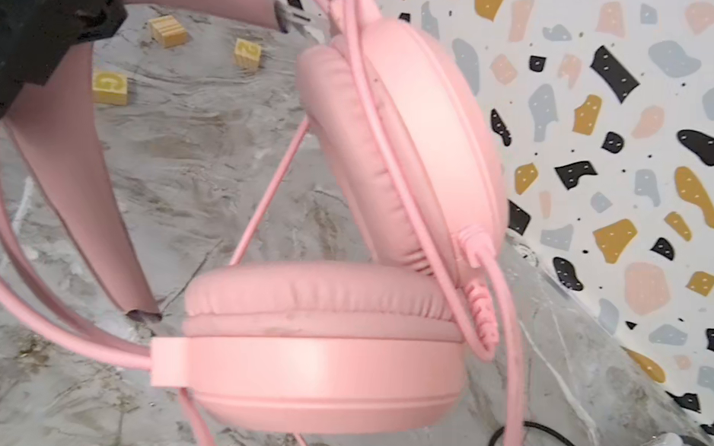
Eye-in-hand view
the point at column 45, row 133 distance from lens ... 8.7 in
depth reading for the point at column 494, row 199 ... 7.6 in
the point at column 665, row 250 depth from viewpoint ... 21.1 in
